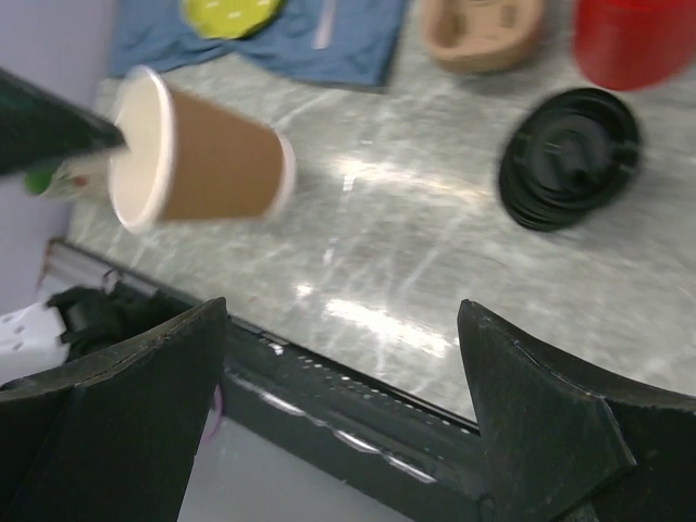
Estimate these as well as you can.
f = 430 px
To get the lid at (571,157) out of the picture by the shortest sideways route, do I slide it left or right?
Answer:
Right
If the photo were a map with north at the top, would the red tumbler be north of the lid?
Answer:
Yes
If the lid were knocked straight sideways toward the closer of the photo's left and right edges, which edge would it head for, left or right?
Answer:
Right
